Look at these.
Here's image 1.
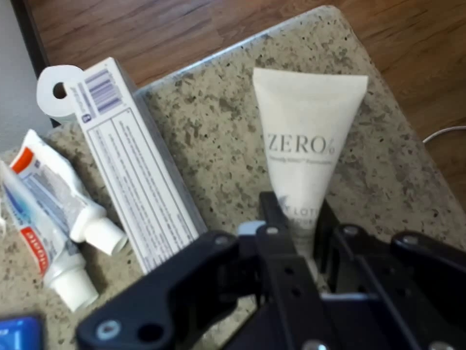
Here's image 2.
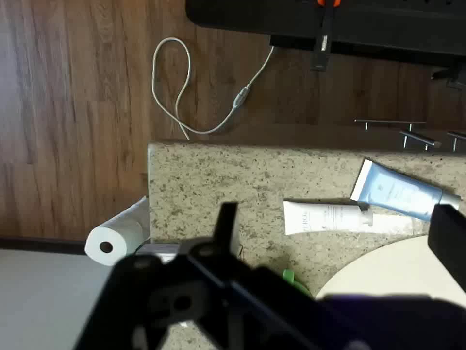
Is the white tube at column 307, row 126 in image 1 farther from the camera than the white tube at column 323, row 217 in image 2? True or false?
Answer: false
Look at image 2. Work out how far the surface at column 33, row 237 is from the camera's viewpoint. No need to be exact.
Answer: 156 cm
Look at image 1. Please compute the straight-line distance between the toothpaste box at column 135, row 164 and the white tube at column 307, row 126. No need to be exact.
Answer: 10 cm
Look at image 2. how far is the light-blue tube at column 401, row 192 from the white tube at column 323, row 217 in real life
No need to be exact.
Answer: 10 cm
